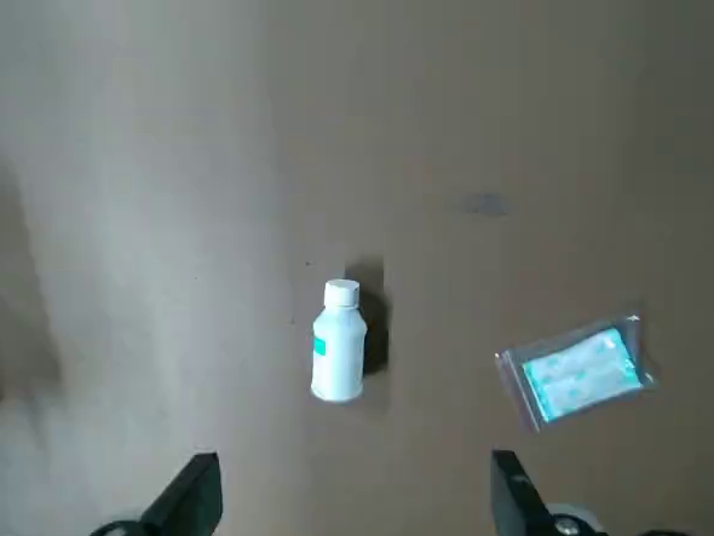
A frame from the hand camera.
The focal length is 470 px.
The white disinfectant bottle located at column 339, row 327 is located 0.220 m from the end effector's fingertips.
